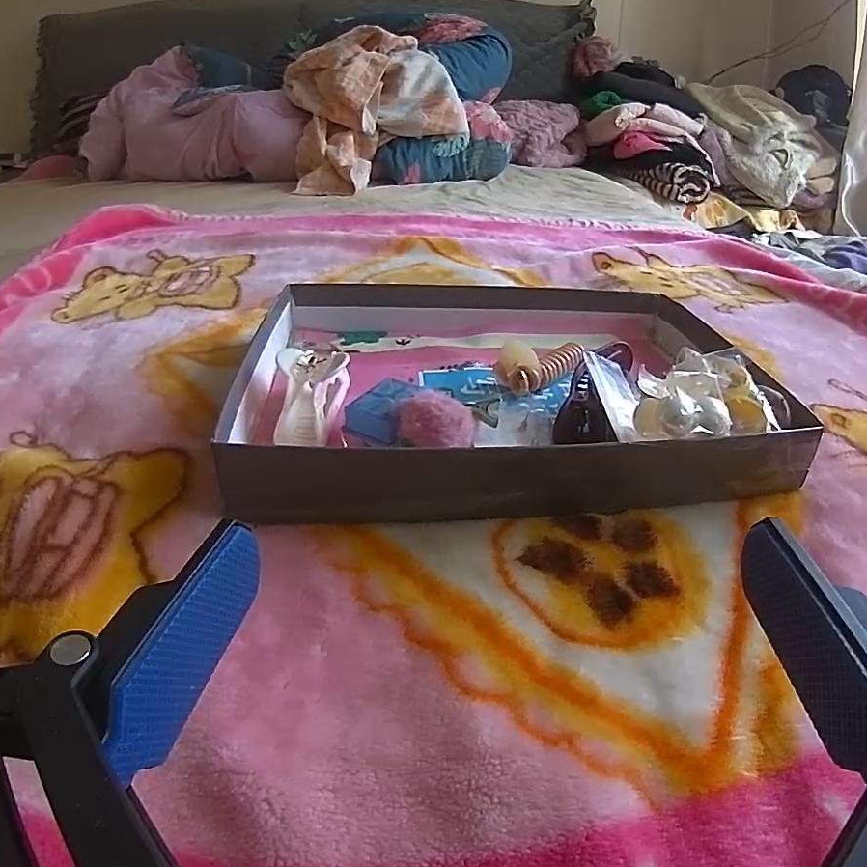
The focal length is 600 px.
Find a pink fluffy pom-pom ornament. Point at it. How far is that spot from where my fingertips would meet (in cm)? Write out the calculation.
Where the fingertips would meet: pixel (495, 519), depth ≈ 13.1 cm
Pink fluffy pom-pom ornament: pixel (435, 417), depth ≈ 27.1 cm
Ahead = object depth − fingertip depth = 27.1 − 13.1 = 14.0 cm
Right of the fingertips ≈ -2.7 cm
Down from the fingertips ≈ -1.0 cm
Distance = √(ahead² + right² + down²) = √(14.0² + (-2.7)² + (-1.0)²) = 14.3 cm
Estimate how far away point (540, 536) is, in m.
0.249
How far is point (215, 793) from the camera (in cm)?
12.6
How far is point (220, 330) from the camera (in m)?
0.423
